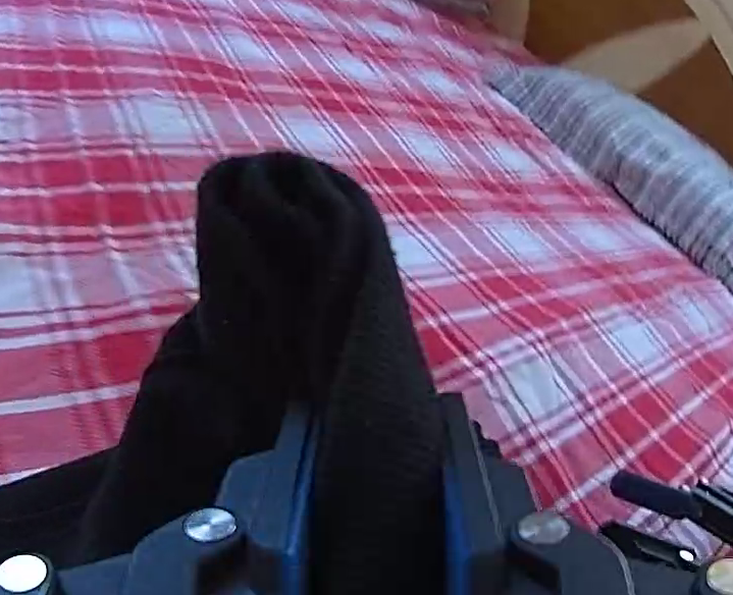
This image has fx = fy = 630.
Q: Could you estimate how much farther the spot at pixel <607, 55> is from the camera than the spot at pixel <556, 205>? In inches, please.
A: 18.6
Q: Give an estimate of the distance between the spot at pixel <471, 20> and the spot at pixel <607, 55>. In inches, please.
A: 13.0
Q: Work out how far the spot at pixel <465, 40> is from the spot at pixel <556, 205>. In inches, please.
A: 22.3
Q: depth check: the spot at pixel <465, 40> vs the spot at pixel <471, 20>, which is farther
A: spot at pixel <471, 20>
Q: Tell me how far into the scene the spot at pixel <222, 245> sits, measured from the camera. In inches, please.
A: 5.4
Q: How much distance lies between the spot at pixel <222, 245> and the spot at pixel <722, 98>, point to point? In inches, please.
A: 48.5
